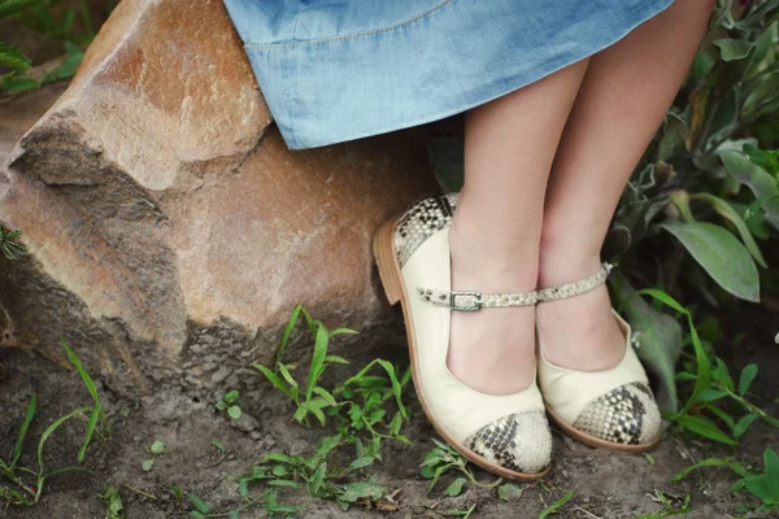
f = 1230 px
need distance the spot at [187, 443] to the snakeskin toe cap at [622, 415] About 13.1 in.
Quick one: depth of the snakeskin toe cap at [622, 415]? About 36.9 in.
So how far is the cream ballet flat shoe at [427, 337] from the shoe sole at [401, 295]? About 2.0 in.
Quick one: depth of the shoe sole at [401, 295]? About 38.5 in.
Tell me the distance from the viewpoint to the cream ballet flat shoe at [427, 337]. About 37.2 in.
